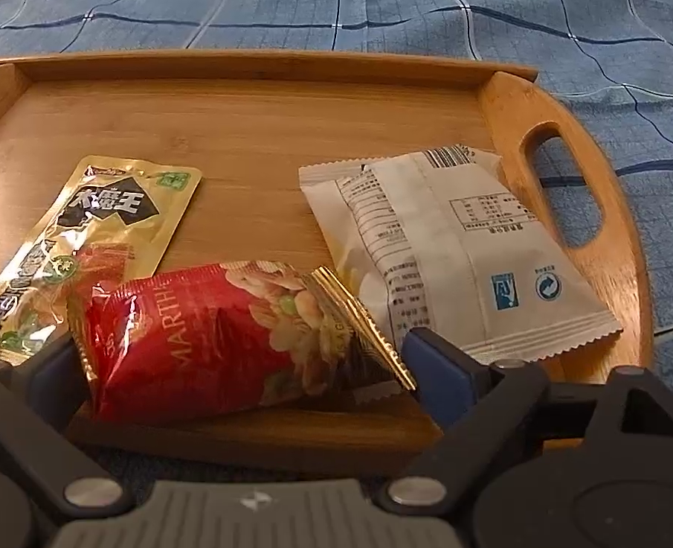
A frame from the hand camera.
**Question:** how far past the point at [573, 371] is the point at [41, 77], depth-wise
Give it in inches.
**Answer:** 5.7 inches

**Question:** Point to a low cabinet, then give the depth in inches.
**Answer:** I can't answer that: there isn't a low cabinet in the photo.

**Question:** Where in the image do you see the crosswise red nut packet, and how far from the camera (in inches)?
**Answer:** [227, 342], 5.5 inches

